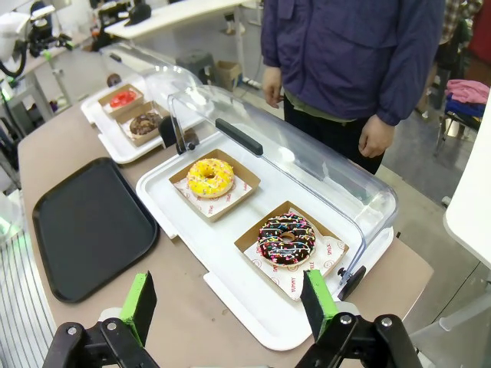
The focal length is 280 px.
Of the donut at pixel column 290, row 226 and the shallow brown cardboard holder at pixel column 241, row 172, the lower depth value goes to the donut.
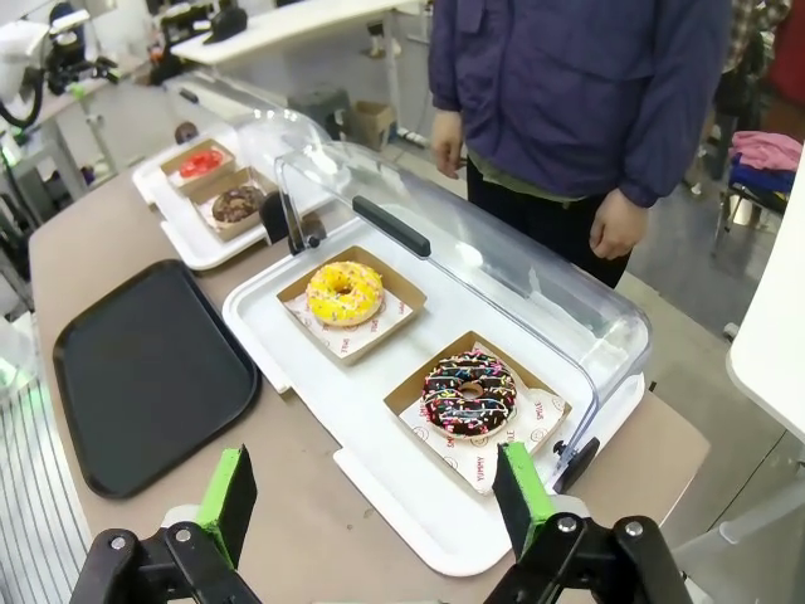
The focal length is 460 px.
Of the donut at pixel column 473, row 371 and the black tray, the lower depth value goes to the donut.
